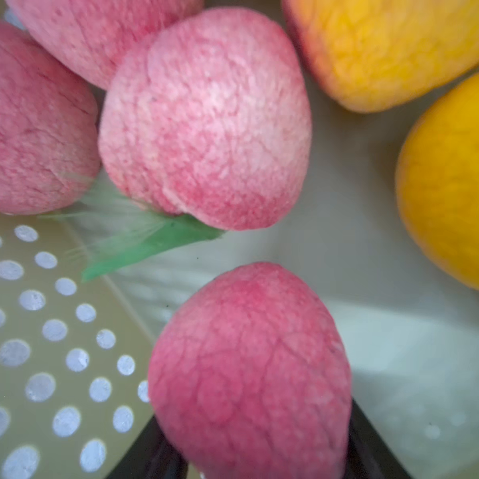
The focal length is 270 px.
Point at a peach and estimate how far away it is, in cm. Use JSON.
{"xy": [250, 368], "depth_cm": 6.1}
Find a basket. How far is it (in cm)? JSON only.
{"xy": [24, 348], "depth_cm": 9.9}
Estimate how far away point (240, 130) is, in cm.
6.5
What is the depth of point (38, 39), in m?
0.089
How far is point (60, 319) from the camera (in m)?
0.114
